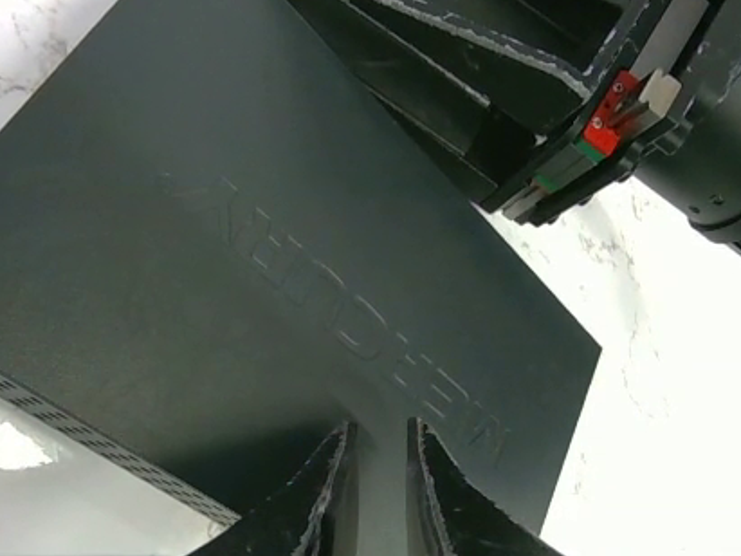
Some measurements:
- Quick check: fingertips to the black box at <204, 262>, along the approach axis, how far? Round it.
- roughly 0.02 m
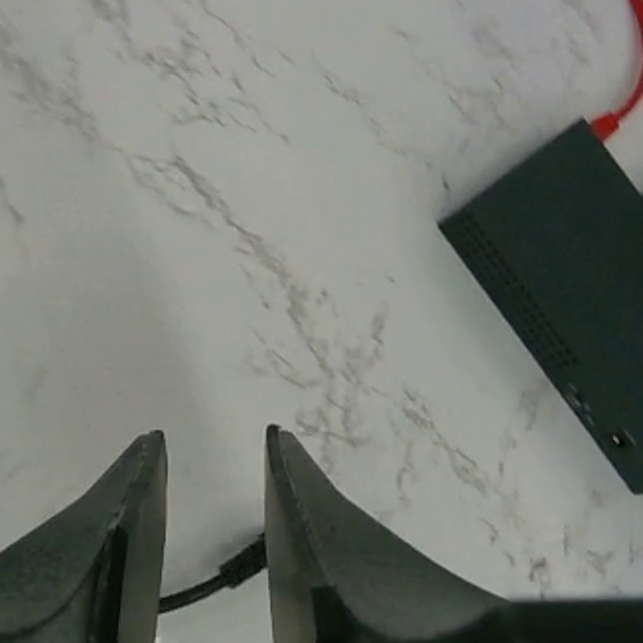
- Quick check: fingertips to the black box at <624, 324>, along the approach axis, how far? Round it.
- roughly 0.16 m
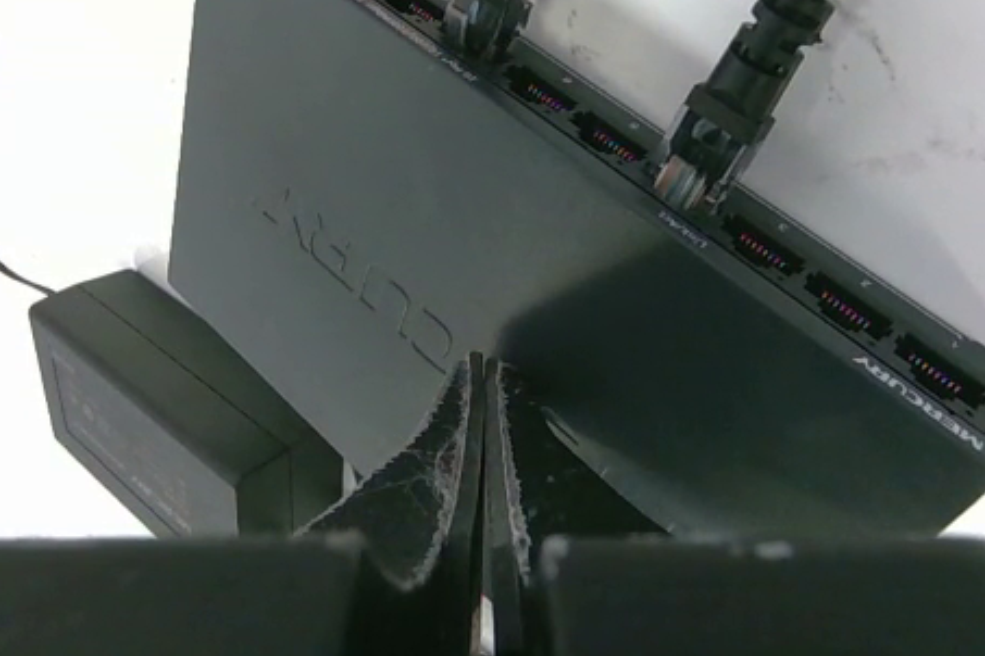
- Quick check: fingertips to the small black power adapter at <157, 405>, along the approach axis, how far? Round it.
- roughly 0.04 m
